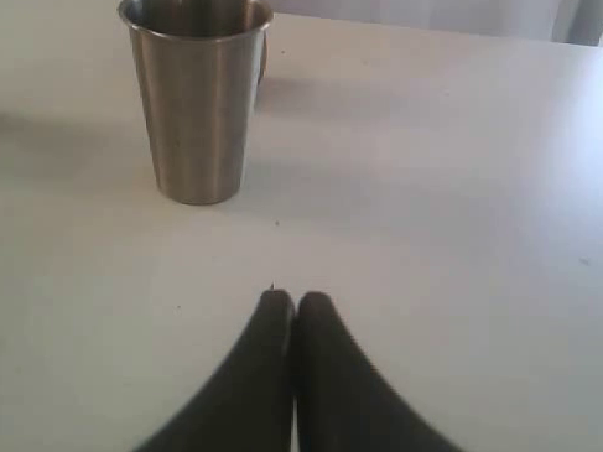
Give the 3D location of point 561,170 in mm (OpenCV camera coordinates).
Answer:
(200, -43, 476)

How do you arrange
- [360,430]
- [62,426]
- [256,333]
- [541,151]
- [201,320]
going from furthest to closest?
[541,151] > [201,320] > [62,426] > [256,333] > [360,430]

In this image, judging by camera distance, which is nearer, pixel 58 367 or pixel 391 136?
pixel 58 367

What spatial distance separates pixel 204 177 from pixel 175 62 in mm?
86

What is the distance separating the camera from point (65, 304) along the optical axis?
328 millimetres

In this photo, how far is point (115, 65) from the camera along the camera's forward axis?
570 millimetres

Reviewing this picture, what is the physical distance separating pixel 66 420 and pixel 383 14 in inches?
23.96

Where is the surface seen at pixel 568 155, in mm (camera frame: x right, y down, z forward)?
(215, -57, 496)

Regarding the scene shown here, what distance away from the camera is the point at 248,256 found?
0.368 metres

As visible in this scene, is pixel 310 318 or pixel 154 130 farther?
pixel 154 130

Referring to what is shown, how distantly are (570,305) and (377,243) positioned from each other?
115 mm

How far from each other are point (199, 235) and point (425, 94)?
0.289 metres

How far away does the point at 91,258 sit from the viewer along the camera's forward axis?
0.358m

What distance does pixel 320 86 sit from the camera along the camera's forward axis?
0.566m

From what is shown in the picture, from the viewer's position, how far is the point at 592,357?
32.8 centimetres

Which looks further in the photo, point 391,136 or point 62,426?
point 391,136

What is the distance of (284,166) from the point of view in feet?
1.482

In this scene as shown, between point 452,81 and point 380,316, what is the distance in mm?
336

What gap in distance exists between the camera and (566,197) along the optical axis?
0.446 metres

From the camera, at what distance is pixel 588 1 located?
0.718 m

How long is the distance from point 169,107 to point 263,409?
294 millimetres

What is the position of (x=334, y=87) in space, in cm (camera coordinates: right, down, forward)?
(3.1, -13.0, 56.6)

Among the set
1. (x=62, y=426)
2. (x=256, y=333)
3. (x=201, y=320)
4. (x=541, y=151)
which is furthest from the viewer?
(x=541, y=151)
